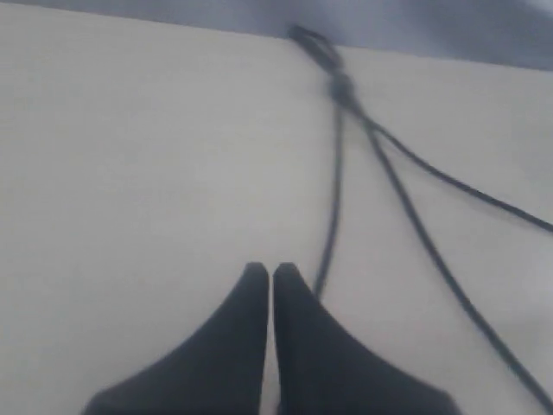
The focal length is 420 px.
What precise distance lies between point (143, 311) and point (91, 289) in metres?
0.04

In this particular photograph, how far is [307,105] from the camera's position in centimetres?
51.7

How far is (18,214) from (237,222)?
164mm

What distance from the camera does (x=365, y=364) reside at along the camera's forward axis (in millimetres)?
68

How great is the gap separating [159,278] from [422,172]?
1.010 ft

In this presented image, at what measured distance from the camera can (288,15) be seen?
2.007 feet

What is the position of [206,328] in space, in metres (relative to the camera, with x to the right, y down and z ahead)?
(-0.013, 0.026, 0.080)

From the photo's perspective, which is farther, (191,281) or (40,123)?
(40,123)

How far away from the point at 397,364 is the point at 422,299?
0.215ft

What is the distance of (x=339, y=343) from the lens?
7.5cm

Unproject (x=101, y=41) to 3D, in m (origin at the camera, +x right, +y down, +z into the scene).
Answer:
(-0.204, -0.173, 0.505)

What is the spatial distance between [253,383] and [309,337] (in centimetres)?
1.8

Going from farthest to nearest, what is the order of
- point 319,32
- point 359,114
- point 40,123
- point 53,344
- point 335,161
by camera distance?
point 319,32 > point 359,114 > point 335,161 > point 40,123 > point 53,344

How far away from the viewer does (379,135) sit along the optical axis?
0.51 m

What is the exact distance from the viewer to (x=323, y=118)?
0.50 meters

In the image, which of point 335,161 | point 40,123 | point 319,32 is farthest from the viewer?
point 319,32

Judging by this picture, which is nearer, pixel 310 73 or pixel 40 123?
pixel 40 123

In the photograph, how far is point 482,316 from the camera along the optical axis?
353mm

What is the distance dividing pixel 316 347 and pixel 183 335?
0.760 ft

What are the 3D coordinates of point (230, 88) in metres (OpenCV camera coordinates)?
(-0.053, -0.118, 0.501)

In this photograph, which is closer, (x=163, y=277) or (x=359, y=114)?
(x=163, y=277)

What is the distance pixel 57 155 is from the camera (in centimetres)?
36.8

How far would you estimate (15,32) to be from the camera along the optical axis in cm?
47.6
